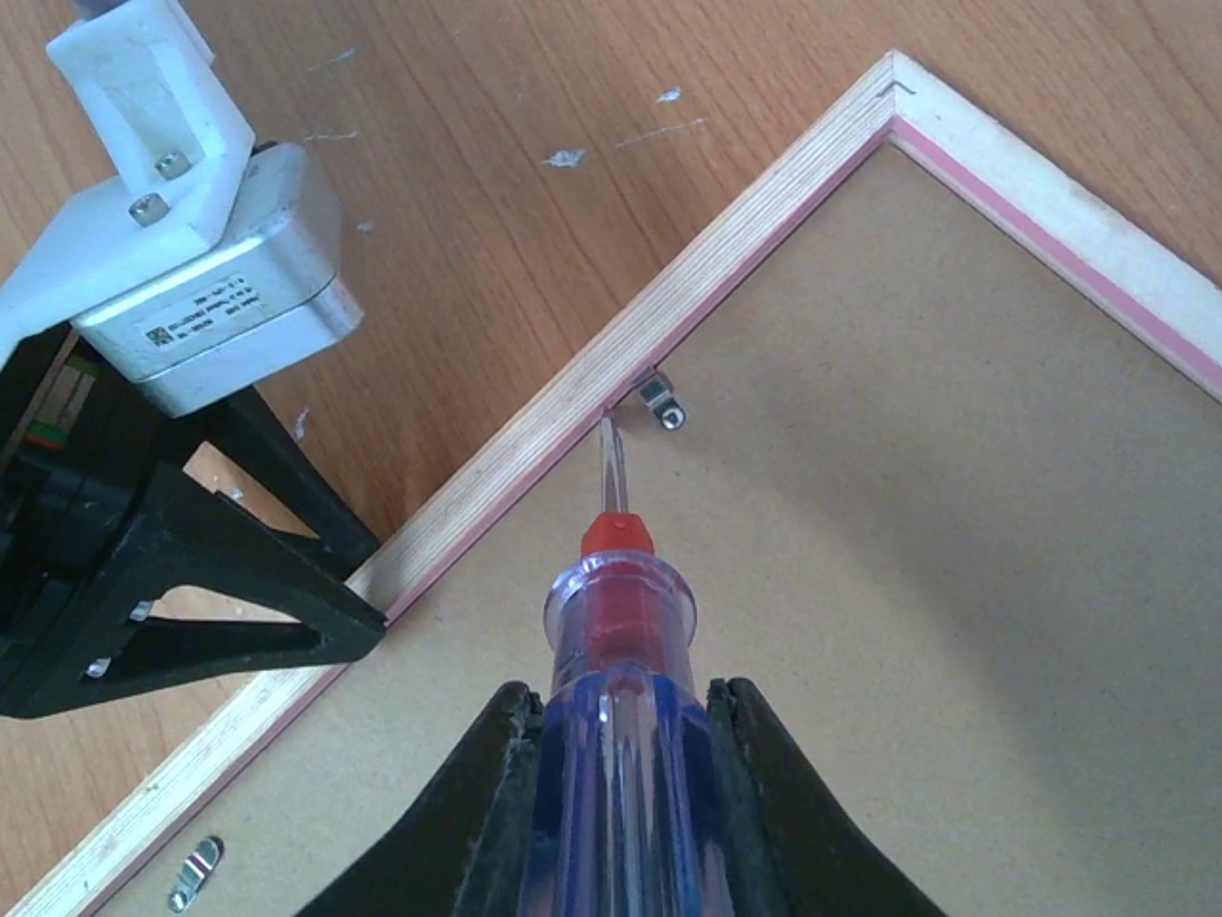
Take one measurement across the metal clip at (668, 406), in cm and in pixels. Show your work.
Physical span ≈ 1.7 cm
Endpoints: (644, 376), (682, 424)
Span in the image = √((682 - 644)² + (424 - 376)²) = 61 px
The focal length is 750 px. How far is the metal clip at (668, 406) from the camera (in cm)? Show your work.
Distance from the camera = focal length × physical span / span in the image = 750 × 1.7 / 61 = 20.9 cm
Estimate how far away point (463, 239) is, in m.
0.240
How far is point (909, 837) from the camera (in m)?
0.187
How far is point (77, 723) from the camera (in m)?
0.238
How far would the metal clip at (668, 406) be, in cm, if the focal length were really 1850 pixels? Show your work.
Distance from the camera = focal length × physical span / span in the image = 1850 × 1.7 / 61 = 51.6 cm
